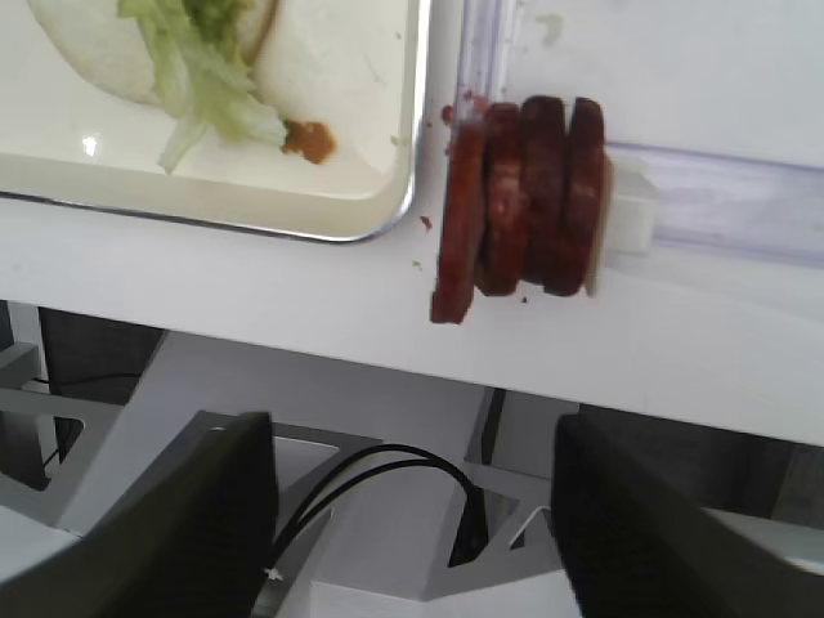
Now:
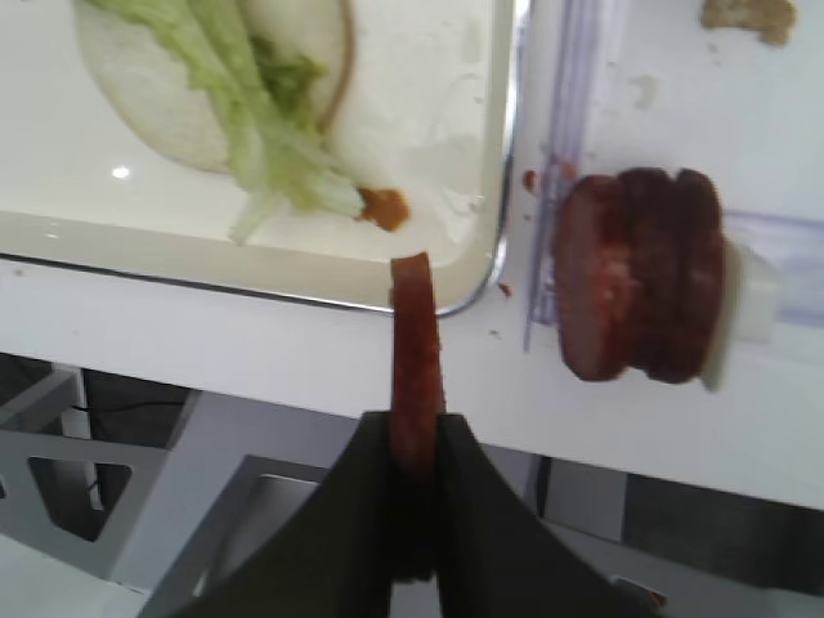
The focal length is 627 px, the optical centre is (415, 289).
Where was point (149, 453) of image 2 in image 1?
[105, 409]
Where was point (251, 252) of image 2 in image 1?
[184, 184]
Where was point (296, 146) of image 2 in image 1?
[217, 69]
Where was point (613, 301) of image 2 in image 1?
[504, 214]
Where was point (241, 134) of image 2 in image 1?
[166, 59]
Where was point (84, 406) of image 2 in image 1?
[45, 378]
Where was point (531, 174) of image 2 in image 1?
[448, 109]
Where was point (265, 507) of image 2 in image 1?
hidden
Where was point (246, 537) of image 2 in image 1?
hidden
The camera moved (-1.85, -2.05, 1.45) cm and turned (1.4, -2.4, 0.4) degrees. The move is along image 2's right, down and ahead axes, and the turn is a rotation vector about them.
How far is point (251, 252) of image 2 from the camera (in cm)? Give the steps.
Same point in image 1: (184, 184)
Lens distortion: small
Without the rotation = (184, 184) rotated by (-1.4, 2.4, -0.4) degrees = (214, 203)
Shift in y = 203 - 252 = -49 px
Pixels from centre = 203 - 289 = -86 px
Depth = (focal length × move down - pixels from centre × move ahead) / shift = (627 × (-2.05) - (-86) × 1.45) / (-49) = (-1285.35 - (-124.7)) / (-49) = -1160.65 / (-49) = 23.7 cm
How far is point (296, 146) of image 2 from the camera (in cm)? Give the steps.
Same point in image 1: (217, 69)
Lens distortion: small
Without the rotation = (217, 69) rotated by (-1.4, 2.4, -0.4) degrees = (246, 90)
Shift in y = 90 - 146 = -56 px
Pixels from centre = 90 - 289 = -199 px
Depth = (focal length × move down - pixels from centre × move ahead) / shift = (627 × (-2.05) - (-199) × 1.45) / (-56) = (-1285.35 - (-288.55)) / (-56) = -996.8 / (-56) = 17.8 cm
